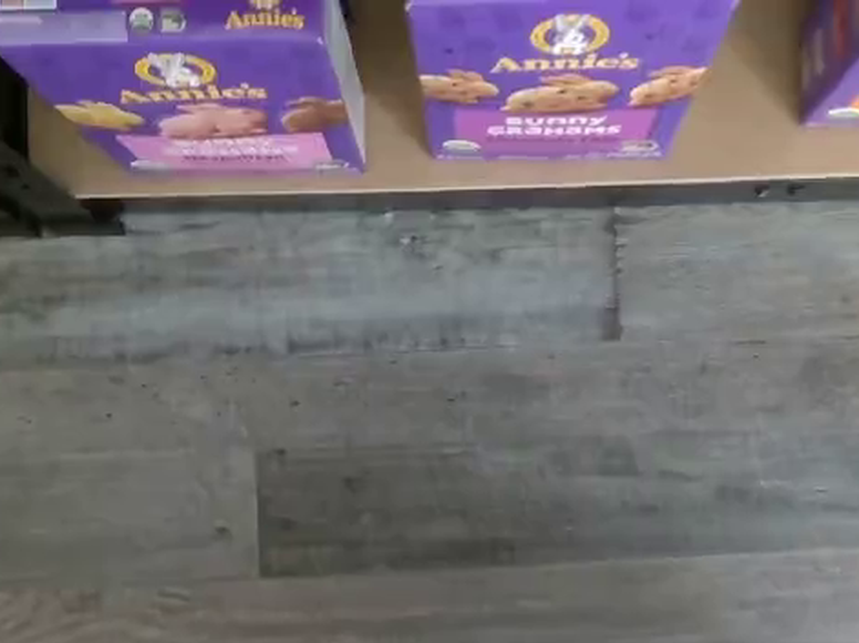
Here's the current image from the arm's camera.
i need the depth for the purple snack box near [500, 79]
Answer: 527 millimeters
